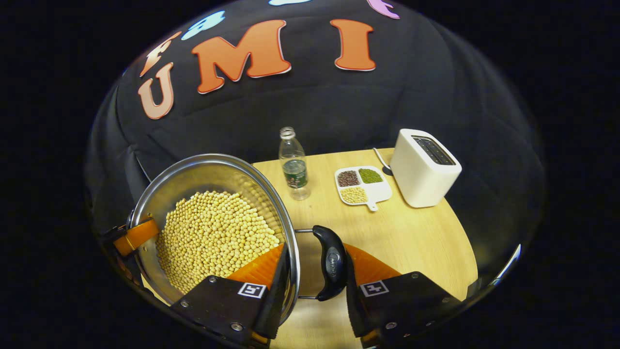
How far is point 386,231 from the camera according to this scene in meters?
0.32

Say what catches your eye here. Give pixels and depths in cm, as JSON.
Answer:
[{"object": "tray", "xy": [363, 185], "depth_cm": 42.3}, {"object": "bottle", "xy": [294, 164], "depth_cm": 33.1}, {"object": "toaster", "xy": [424, 167], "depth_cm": 28.3}]

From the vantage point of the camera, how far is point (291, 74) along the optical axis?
0.42 metres

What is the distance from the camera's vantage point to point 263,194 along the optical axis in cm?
15.9

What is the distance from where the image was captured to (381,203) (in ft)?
1.26

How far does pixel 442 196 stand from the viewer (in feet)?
1.00

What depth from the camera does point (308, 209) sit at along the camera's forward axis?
395 millimetres

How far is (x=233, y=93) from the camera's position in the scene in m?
0.43

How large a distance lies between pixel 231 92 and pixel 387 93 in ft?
1.98

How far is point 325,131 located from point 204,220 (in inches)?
21.55

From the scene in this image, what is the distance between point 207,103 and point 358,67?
0.59 metres

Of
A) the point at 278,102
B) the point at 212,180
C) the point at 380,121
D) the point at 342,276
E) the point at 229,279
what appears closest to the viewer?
the point at 229,279

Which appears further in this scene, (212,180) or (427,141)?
(427,141)

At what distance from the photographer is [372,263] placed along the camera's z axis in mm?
92

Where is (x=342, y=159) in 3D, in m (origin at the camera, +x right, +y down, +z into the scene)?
(0.117, -0.077, 0.558)

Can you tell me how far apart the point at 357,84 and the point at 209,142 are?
0.67 m

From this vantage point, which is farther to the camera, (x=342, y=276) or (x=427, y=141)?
(x=427, y=141)

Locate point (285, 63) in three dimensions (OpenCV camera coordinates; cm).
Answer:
(-8.8, -44.3, 38.6)
